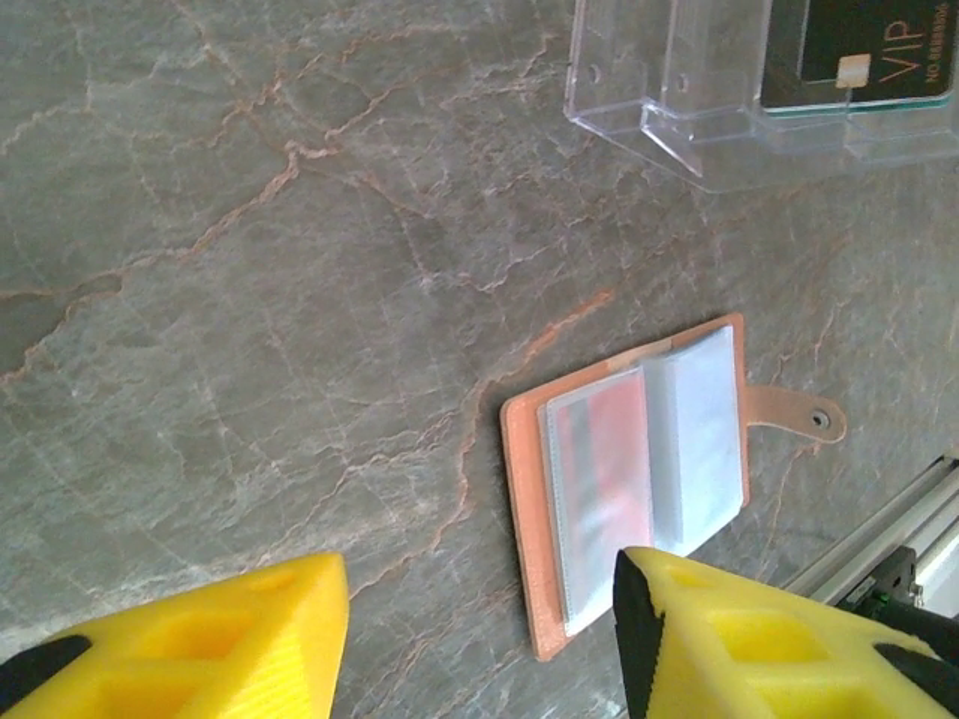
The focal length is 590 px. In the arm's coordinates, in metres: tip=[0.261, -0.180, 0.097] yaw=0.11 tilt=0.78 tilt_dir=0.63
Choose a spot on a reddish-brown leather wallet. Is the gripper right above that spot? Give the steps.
Reddish-brown leather wallet: pixel (525, 495)
Spot straight below the gripper: (276, 468)
Gap right in the image ≈ 0.086 m
Gap up in the image ≈ -0.024 m
Image right, in the arm's axes = (cos(yaw), sin(yaw)) = (cos(0.11), sin(0.11)) = (0.994, 0.110)
Image up, in the arm's axes = (-sin(yaw), cos(yaw)) = (-0.110, 0.994)
Move = gap right × image right + gap up × image up = 0.086 × (0.994, 0.110) + (-0.024) × (-0.110, 0.994) = (0.088, -0.014) m
Goal = tip + move = (0.261, -0.180) + (0.088, -0.014) = (0.349, -0.194) m
Length of the move = √(0.088² + (-0.014)²) = 0.089 m
Lined up (within 0.02 m)? 0.089 ≥ 0.02, so no
